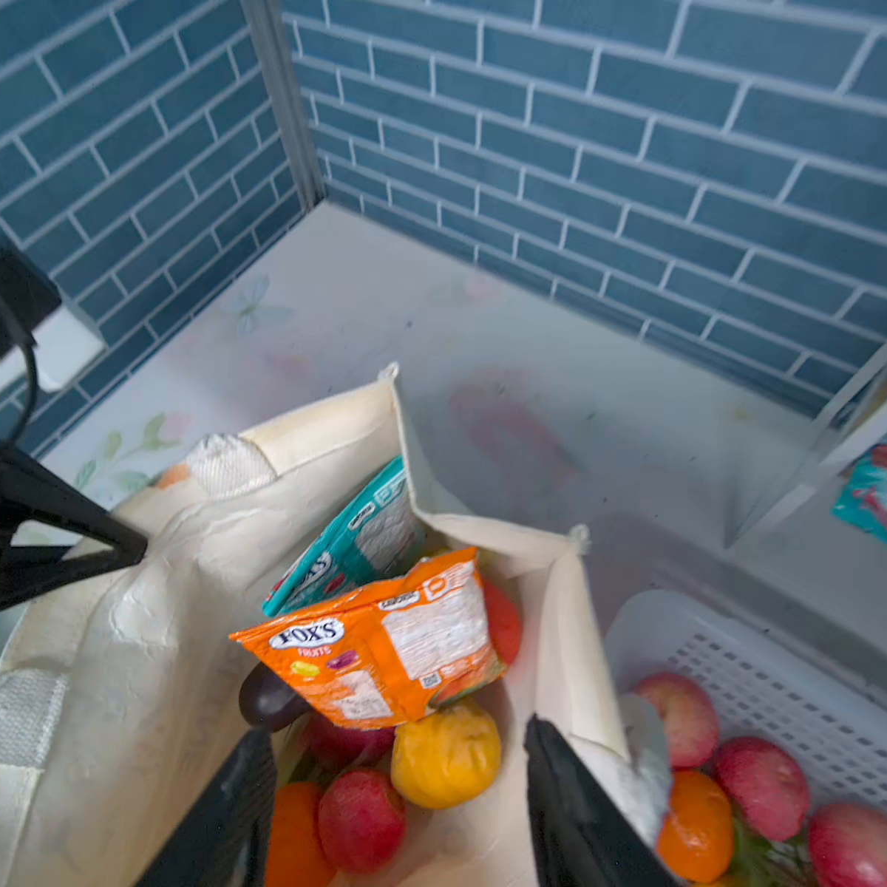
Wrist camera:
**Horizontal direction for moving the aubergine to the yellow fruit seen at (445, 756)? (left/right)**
Right.

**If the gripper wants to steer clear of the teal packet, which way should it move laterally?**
Right.

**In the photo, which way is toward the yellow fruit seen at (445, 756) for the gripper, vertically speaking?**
Down.

